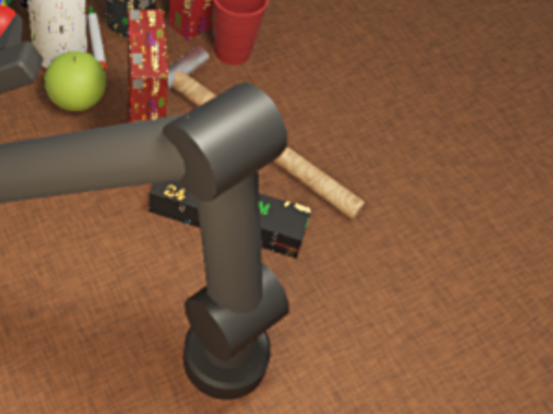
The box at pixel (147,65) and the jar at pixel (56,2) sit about 19.6 centimeters from each other.
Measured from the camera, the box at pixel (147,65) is 84.6 centimeters away.
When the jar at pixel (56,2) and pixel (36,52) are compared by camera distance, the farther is the jar at pixel (56,2).
